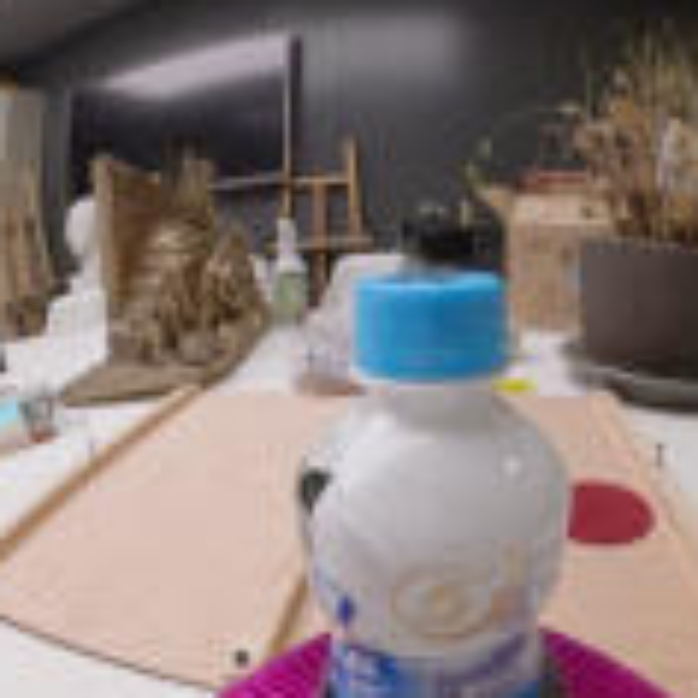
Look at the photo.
Prompt: From where the camera stands, is the broad brown sheet located at [198, 523] or the surface at [357, 594] closer?
Response: surface at [357, 594]

Prompt: Camera distance of the red disc located at [612, 517]? (Unit: mm) Number only.
Response: 338

Prompt: Say which is nearer to the lens: the surface at [618, 180] or the surface at [62, 683].
Response: surface at [62, 683]

Prompt: I need the depth offset of the surface at [139, 263] relative to the surface at [334, 576], please. (Unit: mm) Number only.
Response: 806

Prompt: Does the surface at [618, 269] lie farther from the camera than the surface at [133, 529]? (Y/N)
Response: Y

Prompt: Kindly provide the distance between the broad brown sheet located at [198, 523] and the surface at [133, 529]. (Unit: mm) Number only.
Response: 59

Prompt: What's the as-the-crow-flies distance from the surface at [618, 180] to the red disc located at [612, 517]? (Unit: mm) Number only.
Response: 494

